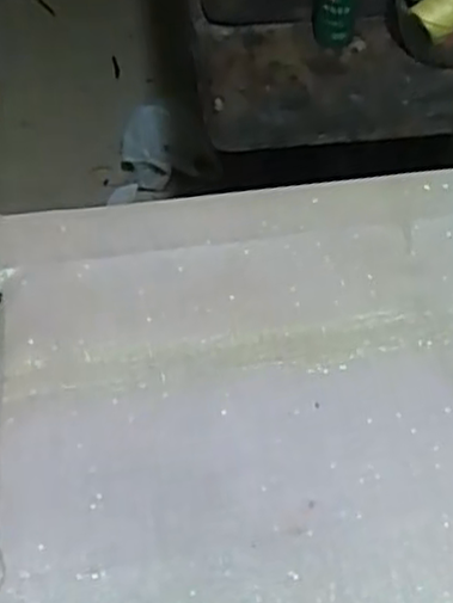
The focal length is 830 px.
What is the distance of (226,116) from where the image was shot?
758mm

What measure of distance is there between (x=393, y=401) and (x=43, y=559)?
24.9 cm

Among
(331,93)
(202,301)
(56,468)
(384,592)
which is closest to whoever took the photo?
(384,592)

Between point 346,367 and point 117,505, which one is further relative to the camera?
point 346,367

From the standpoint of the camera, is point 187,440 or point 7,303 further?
point 7,303

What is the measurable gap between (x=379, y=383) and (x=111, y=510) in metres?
0.201

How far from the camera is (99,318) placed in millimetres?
623

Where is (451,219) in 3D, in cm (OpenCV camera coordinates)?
(18.3, -6.7, 65.9)

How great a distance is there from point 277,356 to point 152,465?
119 mm

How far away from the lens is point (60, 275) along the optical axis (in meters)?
0.650

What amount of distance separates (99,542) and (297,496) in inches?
4.92

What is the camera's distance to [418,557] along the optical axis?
513 mm

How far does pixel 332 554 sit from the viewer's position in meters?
0.513

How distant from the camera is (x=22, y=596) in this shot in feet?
1.646

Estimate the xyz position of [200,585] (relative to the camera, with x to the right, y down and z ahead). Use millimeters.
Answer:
(-15, 168, 505)

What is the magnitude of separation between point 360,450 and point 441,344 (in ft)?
0.367

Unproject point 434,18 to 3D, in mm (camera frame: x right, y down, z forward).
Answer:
(197, -268, 757)

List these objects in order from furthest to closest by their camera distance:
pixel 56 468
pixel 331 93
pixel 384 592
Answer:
pixel 331 93, pixel 56 468, pixel 384 592

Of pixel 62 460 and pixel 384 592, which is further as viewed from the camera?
pixel 62 460

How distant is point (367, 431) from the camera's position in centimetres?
56.4

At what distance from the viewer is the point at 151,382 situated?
59.7 cm

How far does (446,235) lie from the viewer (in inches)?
25.64

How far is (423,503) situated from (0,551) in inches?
10.32
